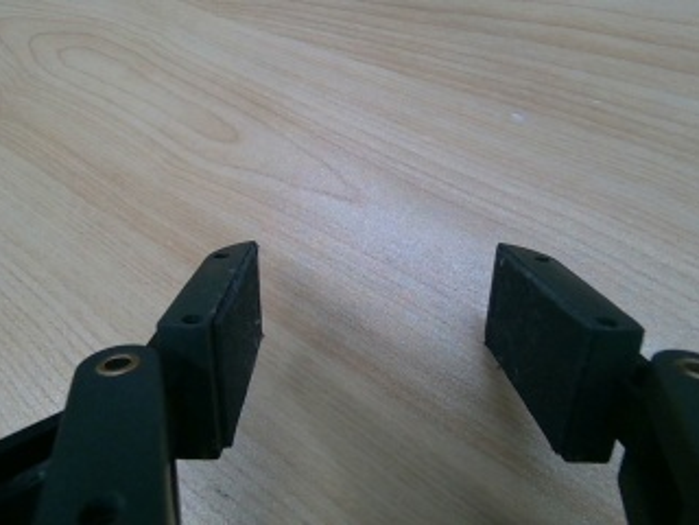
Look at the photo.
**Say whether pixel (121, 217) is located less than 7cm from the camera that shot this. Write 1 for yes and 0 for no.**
0

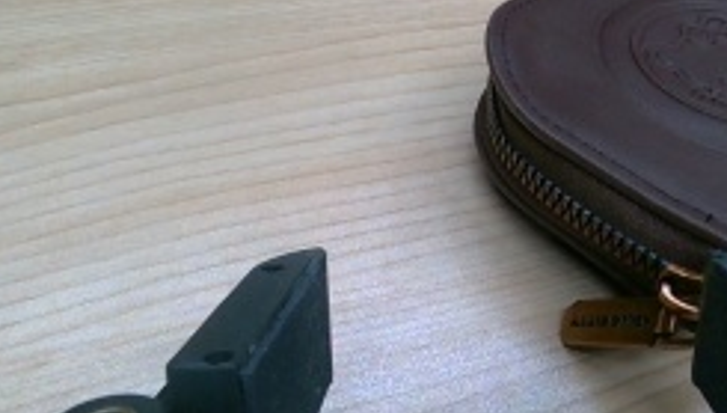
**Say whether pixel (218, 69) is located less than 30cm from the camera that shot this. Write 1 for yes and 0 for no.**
1

